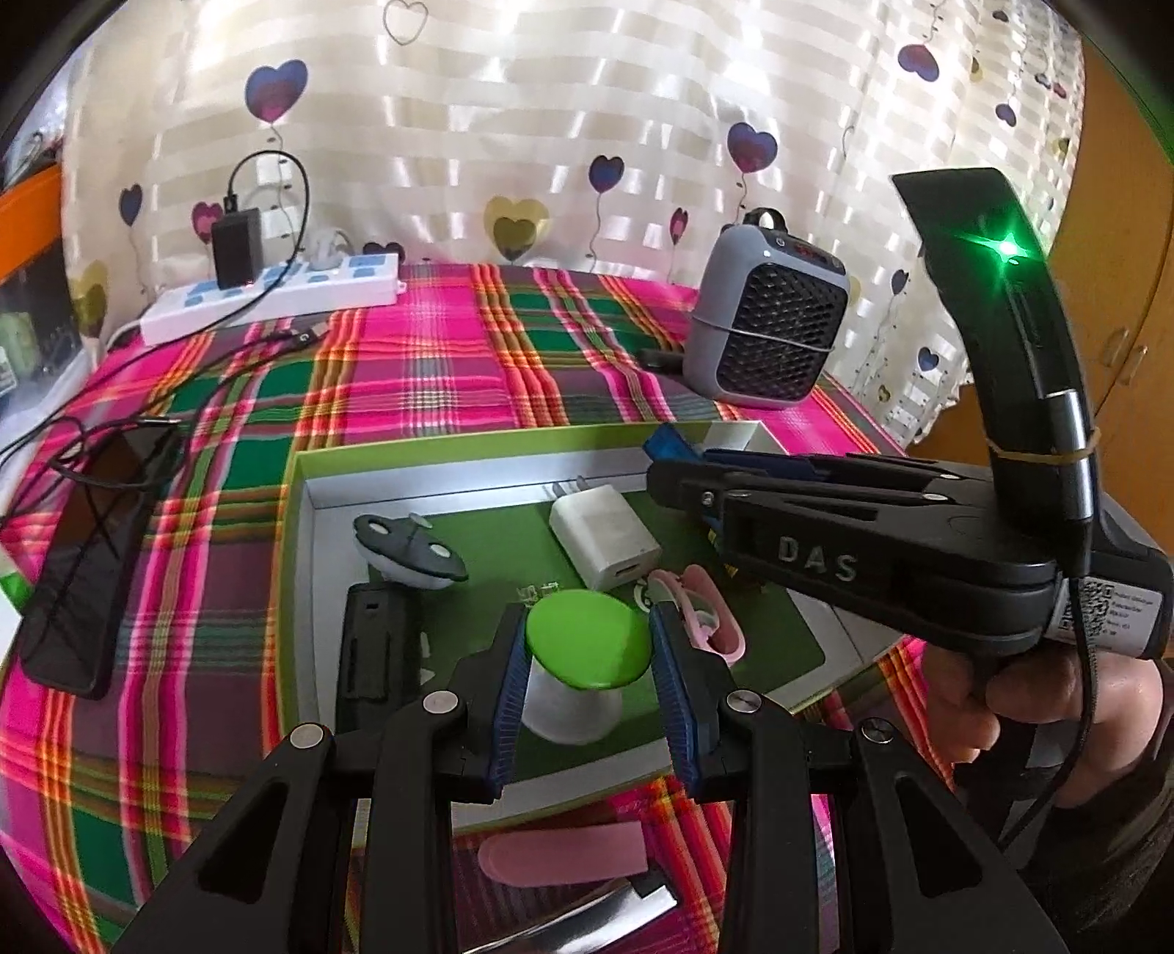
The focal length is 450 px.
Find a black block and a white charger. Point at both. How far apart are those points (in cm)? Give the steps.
Black block: pixel (375, 646), depth ≈ 12.6 cm
White charger: pixel (606, 540), depth ≈ 17.9 cm
Difference in the image plane ≈ 8.0 cm
Depth difference = 17.9 - 12.6 = 5.3 cm
Straight-line distance = √(difference in the image plane² + depth difference²) = √(8.0² + 5.3²) = 9.6 cm
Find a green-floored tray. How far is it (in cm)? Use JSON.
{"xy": [309, 478], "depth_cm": 16.4}
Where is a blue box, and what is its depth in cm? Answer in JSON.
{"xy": [668, 442], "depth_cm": 18.4}
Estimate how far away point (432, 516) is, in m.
0.191
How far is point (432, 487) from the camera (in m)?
0.191
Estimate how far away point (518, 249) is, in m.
0.428
